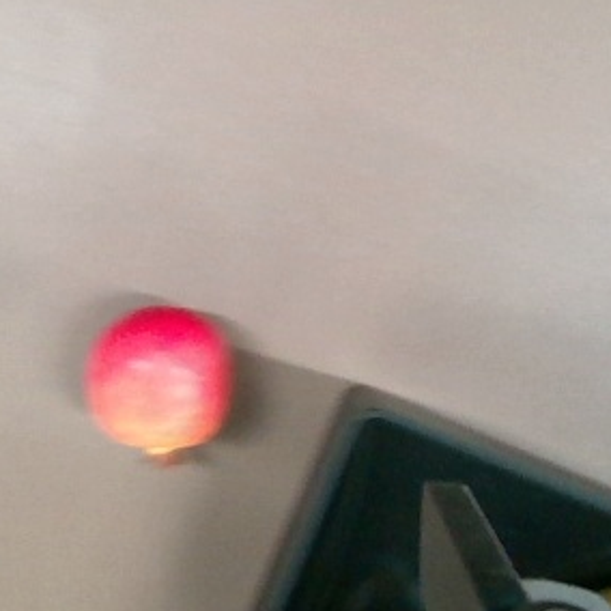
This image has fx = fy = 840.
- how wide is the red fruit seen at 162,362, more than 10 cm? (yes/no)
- no
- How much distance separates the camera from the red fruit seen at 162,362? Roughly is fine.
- 42 cm
